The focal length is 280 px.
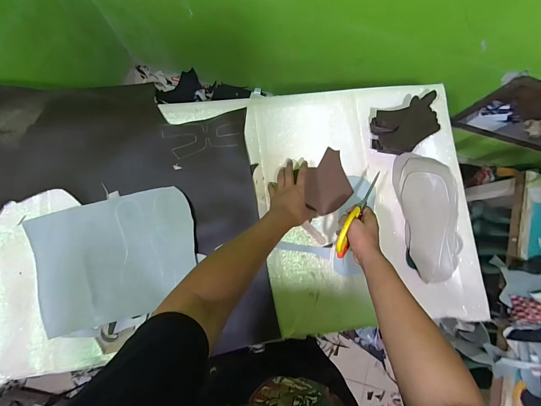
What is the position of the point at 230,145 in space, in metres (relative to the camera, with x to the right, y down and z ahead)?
(-0.100, -0.143, 0.698)

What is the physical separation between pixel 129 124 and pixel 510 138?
1.47 meters

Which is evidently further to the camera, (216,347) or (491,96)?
(491,96)

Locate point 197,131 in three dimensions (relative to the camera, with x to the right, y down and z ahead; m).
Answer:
(-0.182, -0.178, 0.693)

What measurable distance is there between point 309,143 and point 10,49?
98.5 cm

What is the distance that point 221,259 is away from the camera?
1.344 ft

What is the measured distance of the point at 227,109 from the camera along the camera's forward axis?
0.71 metres

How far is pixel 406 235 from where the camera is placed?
69.1 centimetres

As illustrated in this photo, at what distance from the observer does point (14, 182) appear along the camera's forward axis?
65.6cm

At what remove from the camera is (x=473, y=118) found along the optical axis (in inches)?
46.26

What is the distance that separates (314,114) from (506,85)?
75.4cm

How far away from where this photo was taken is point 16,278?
0.63 meters

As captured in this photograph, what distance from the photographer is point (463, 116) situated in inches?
46.91

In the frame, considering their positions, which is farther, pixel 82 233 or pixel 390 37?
pixel 390 37

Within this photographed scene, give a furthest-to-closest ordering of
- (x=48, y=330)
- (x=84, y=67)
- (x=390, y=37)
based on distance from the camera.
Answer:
(x=84, y=67)
(x=390, y=37)
(x=48, y=330)

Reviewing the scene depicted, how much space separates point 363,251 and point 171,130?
52.4 cm

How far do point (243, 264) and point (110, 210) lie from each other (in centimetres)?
41.5

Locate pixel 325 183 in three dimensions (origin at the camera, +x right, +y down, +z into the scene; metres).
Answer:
(0.139, -0.048, 0.699)

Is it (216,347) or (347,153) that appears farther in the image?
(347,153)

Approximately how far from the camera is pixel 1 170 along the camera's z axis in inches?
25.45

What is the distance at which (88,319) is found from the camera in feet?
2.01

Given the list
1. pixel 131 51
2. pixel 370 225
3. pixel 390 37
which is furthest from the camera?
pixel 131 51

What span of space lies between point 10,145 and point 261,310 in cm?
70.7
